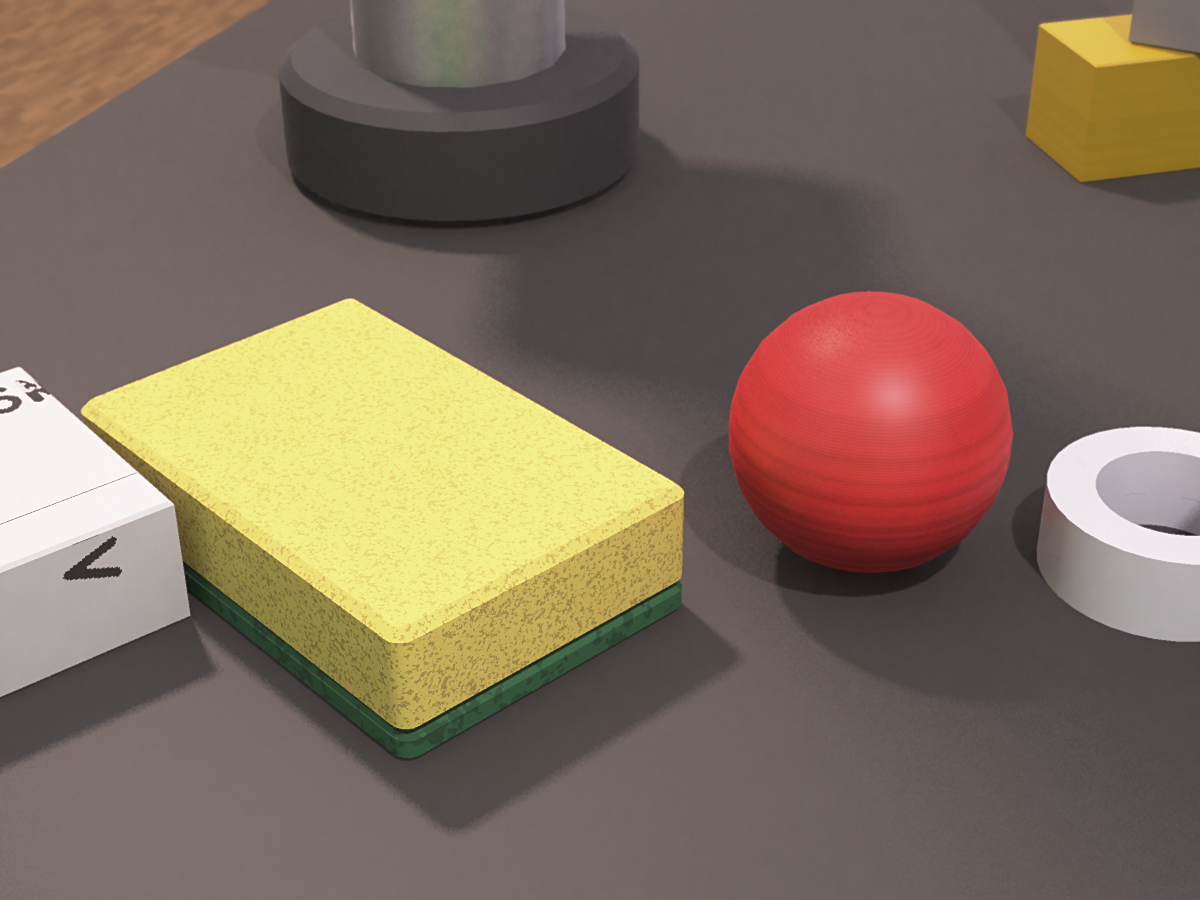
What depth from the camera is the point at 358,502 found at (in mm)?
379

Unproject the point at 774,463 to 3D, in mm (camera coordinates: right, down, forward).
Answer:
(35, 3, 383)

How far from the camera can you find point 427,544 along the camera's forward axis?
14.44 inches

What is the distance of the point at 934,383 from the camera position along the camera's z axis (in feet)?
1.231

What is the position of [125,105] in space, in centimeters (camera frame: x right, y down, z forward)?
(-15.5, -11.3, 63.2)

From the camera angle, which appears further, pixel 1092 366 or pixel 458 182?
pixel 458 182

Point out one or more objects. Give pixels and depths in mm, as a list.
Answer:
- sponge (397,519): 374 mm

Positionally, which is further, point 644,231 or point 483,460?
point 644,231

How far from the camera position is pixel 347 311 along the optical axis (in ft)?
1.465

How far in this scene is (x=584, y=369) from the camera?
1.586ft

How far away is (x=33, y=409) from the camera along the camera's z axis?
41.2cm

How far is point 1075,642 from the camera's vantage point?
38.9 centimetres

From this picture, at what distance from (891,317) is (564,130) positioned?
186mm

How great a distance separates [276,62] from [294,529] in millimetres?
333

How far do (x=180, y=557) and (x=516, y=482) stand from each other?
0.069 m

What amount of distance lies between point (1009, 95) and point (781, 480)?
0.978 ft

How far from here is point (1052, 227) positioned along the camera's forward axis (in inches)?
21.70
